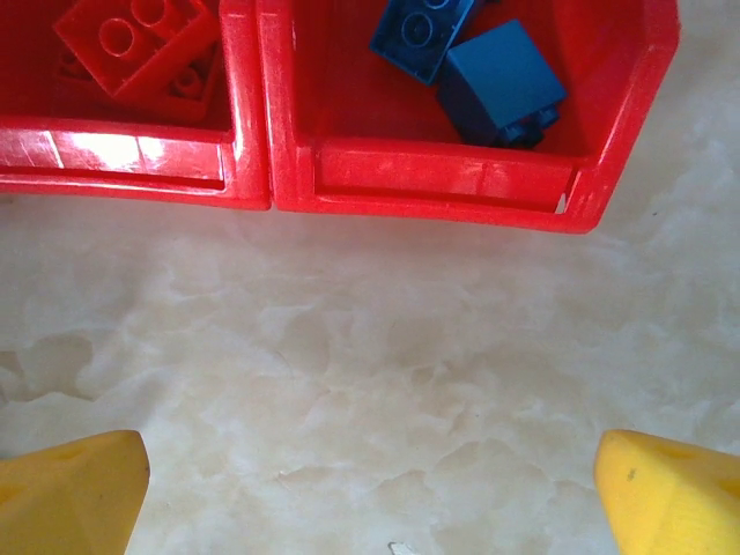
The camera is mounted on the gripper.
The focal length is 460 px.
Operator: what is distance between the red lego near (x=139, y=41) and pixel (x=215, y=64)
(in centimetres) Just the number.
Robot: 3.2
Operator: what is distance between pixel (x=264, y=458) and pixel (x=355, y=435)
(in centimetres) Just the number.
Robot: 3.7
Operator: what is distance between pixel (x=253, y=50) and pixel (x=275, y=231)
(in centimetres) Just the number.
Robot: 7.9
Operator: what is distance between pixel (x=723, y=518) and pixel (x=31, y=409)
(in centimetres) Just the number.
Robot: 22.0
Operator: Report the depth value at pixel (x=215, y=64). (in centimetres) Just the number.
Robot: 19.0
Operator: Quick one: depth of the red lego near (x=139, y=41)? (in centimetres) Just the number.
Robot: 16.4
Operator: Along the viewing direction, how far away is pixel (x=355, y=435)? (in centimetres) Just the number.
Robot: 18.0
Operator: Looking at this photo, is pixel (x=253, y=50) or pixel (x=723, y=518) farther from where the picture was taken?
Robot: pixel (x=253, y=50)
